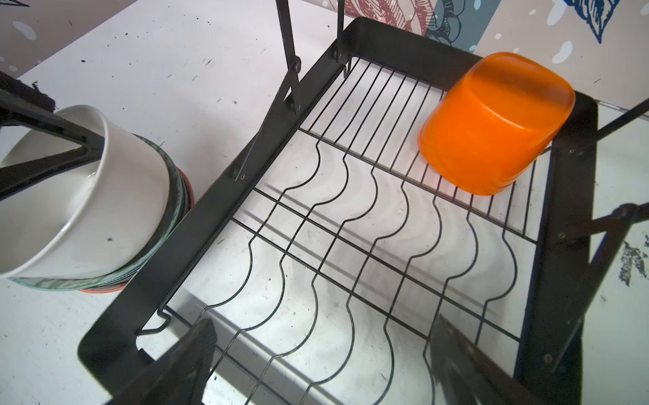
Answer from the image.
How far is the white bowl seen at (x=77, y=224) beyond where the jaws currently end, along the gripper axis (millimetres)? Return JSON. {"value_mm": 45}
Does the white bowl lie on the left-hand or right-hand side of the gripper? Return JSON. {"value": "left"}
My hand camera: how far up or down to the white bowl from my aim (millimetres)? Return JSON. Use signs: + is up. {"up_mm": 20}
